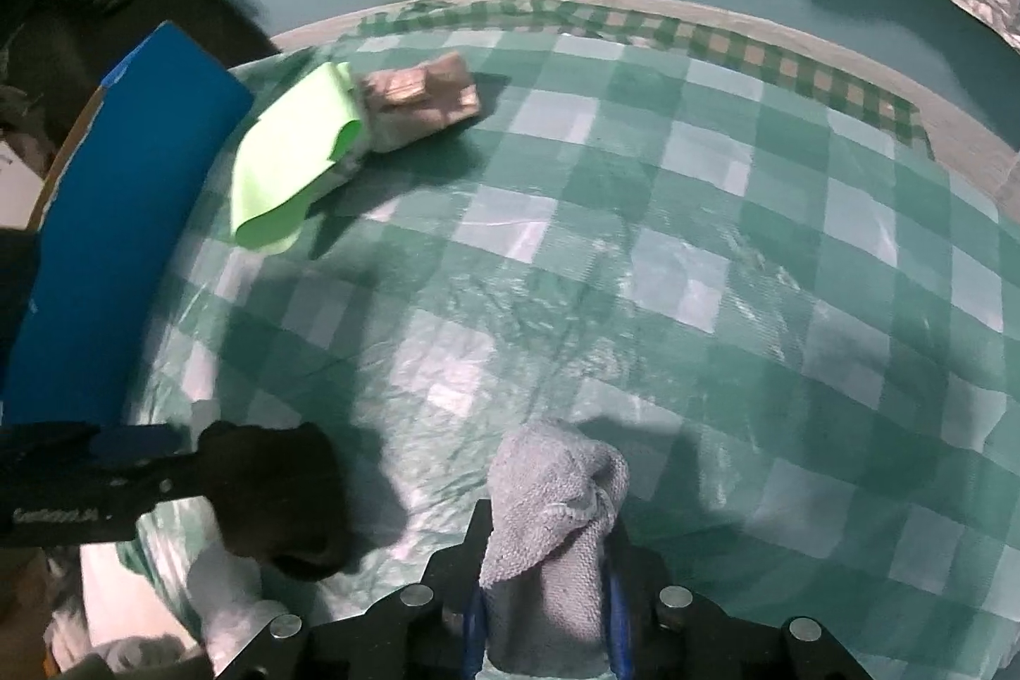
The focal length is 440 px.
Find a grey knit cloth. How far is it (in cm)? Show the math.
Pixel: (557, 485)
Opposite edges: (488, 541), (600, 554)
Size in the image = sqrt((600 - 488)^2 + (554 - 541)^2) = 113 px
True size ≈ 2.4 cm
Distance from the camera = focal length * true size / size in the image = 440 * 2.4 / 113 = 9.3 cm
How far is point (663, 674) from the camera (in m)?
0.063
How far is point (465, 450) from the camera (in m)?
0.149
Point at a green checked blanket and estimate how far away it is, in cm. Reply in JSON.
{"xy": [823, 358], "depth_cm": 12.9}
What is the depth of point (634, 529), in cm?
13.6
